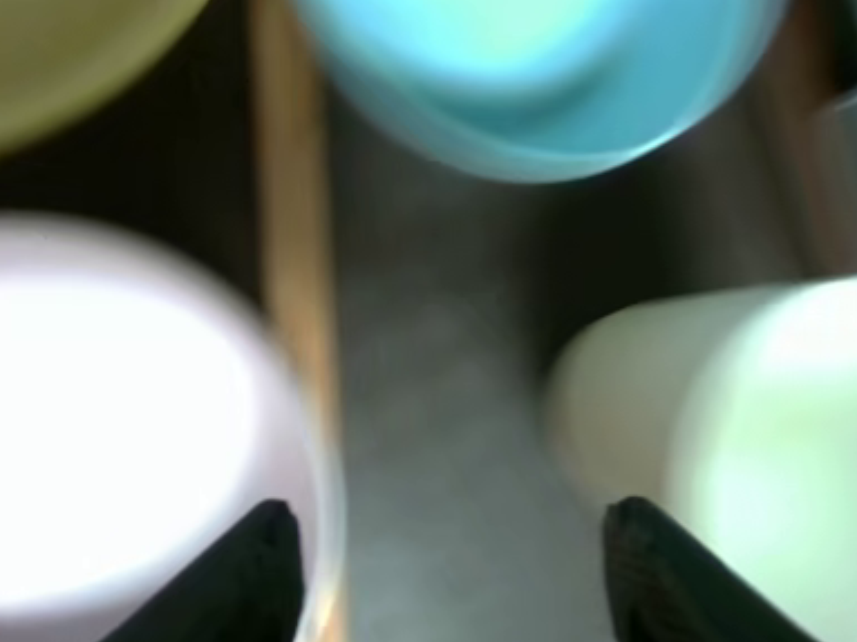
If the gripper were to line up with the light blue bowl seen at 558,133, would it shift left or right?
right
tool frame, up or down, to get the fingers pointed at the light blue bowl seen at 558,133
up
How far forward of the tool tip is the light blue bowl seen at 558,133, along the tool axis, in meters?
~0.119 meters
